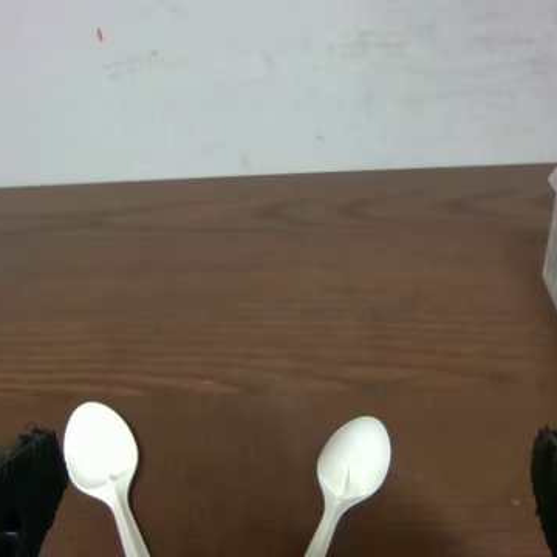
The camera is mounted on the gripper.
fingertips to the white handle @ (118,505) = 20.6 cm
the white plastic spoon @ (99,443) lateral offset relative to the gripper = left 10.9 cm
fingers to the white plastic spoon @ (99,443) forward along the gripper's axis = 14.4 cm
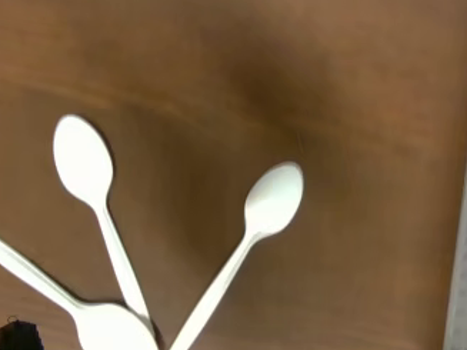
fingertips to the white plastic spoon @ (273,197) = 25.7 cm
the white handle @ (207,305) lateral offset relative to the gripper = left 3.2 cm
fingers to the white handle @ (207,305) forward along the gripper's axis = 18.5 cm
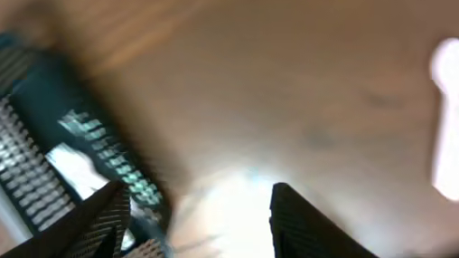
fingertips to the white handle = 35.0 cm
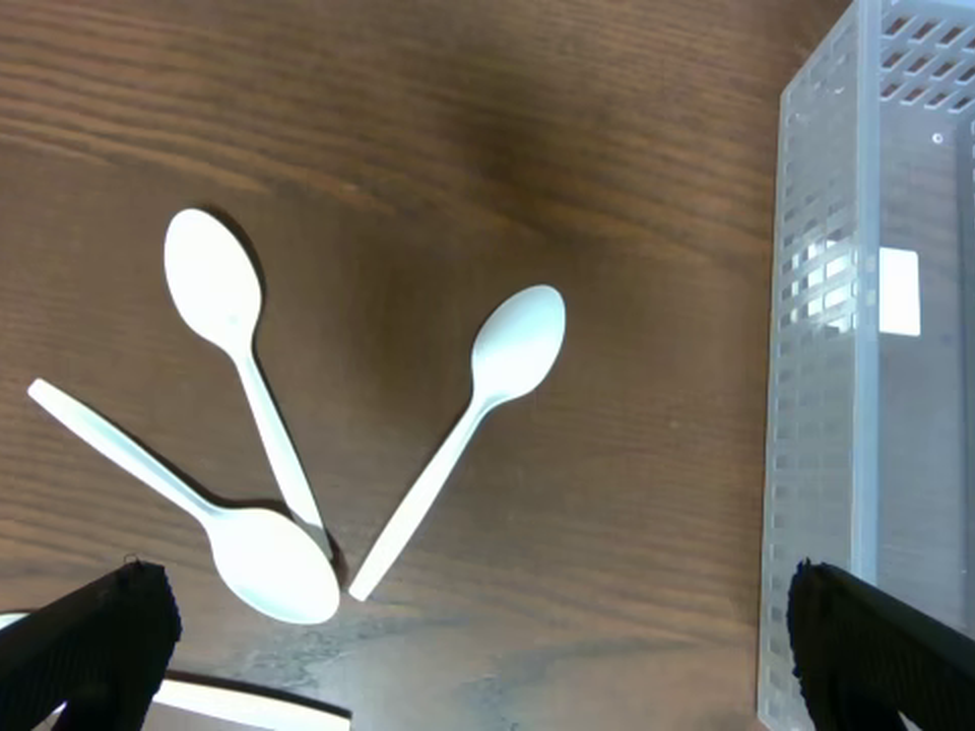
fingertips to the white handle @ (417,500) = 20.9 cm
